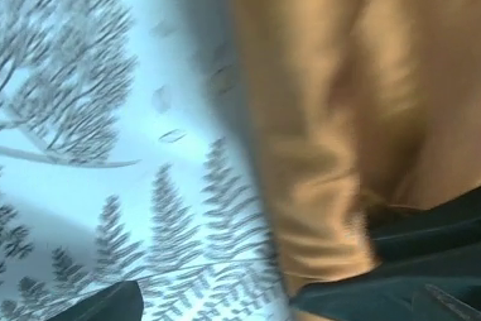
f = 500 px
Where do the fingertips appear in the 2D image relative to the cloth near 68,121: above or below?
below
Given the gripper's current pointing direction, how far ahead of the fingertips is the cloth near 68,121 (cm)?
1.7 cm
